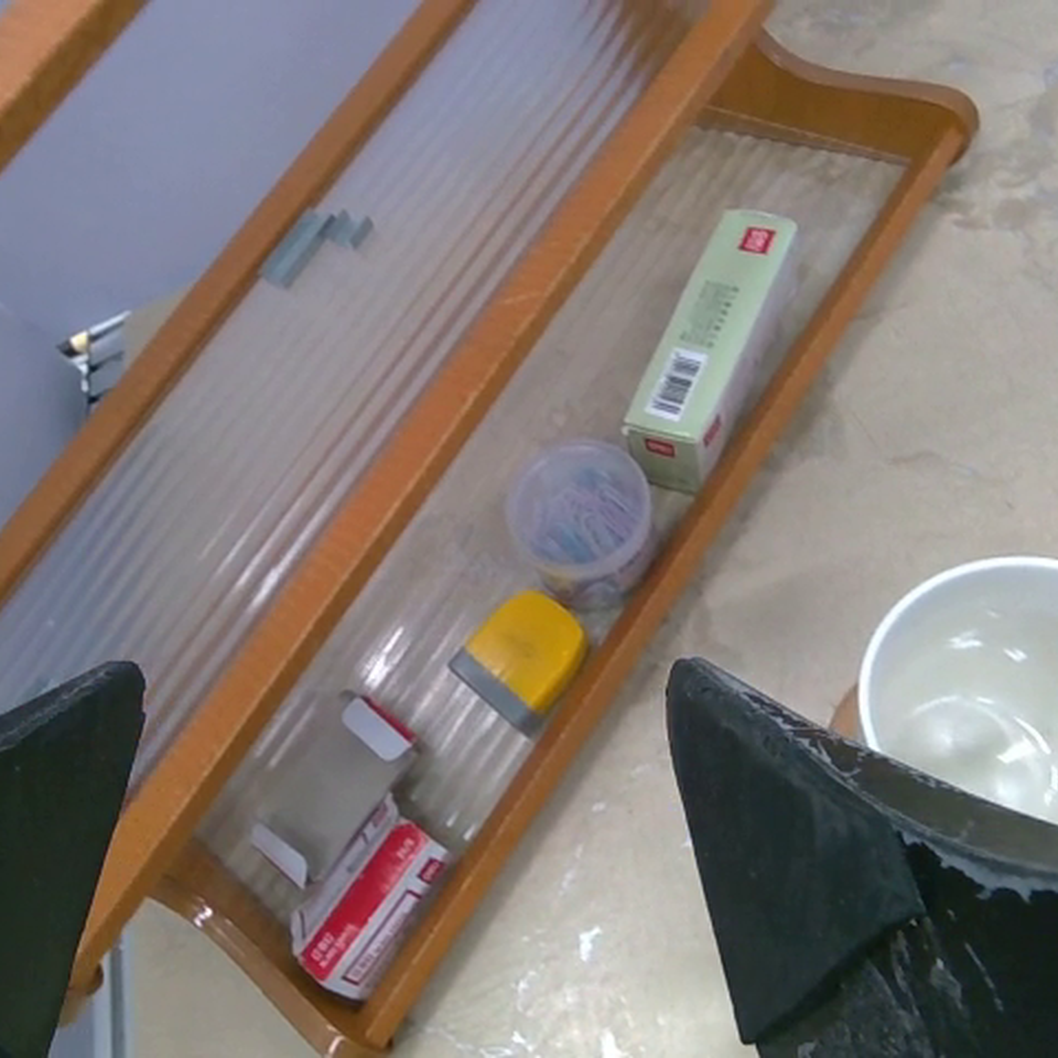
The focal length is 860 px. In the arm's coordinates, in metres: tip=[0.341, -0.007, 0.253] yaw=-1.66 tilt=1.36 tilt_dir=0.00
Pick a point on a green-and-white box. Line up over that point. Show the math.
Green-and-white box: at (699, 375)
Where the gripper would land: (648, 865)
Offset right in the image: about 0.053 m
Offset up in the image: about 0.179 m
Image right, in the arm's axes = (cos(yaw), sin(yaw)) = (cos(-1.66), sin(-1.66)) = (-0.089, -0.996)
Image up, in the arm's axes = (-sin(yaw), cos(yaw)) = (0.996, -0.089)
Move = offset right * image right + offset up * image up = 0.053 * (-0.089, -0.996) + 0.179 * (0.996, -0.089) = (0.174, -0.069) m
Target = tip + move = (0.341, -0.007) + (0.174, -0.069) = (0.515, -0.076) m
Length of the move = sqrt(0.174^2 + (-0.069)^2) = 0.187 m
Lined up to begin with (within 0.02 m)? 0.187 >= 0.02, so no
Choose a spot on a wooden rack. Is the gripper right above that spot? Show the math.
Wooden rack: at (843, 153)
Where the gripper would land: (648, 865)
Offset right in the image: about 0.144 m
Offset up in the image: about 0.337 m
Image right, in the arm's axes = (cos(yaw), sin(yaw)) = (cos(-1.66), sin(-1.66)) = (-0.089, -0.996)
Image up, in the arm's axes = (-sin(yaw), cos(yaw)) = (0.996, -0.089)
Move = offset right * image right + offset up * image up = 0.144 * (-0.089, -0.996) + 0.337 * (0.996, -0.089) = (0.323, -0.173) m
Target = tip + move = (0.341, -0.007) + (0.323, -0.173) = (0.664, -0.180) m
Length of the move = sqrt(0.323^2 + (-0.173)^2) = 0.366 m
Lined up (within 0.02 m)? 0.366 >= 0.02, so no
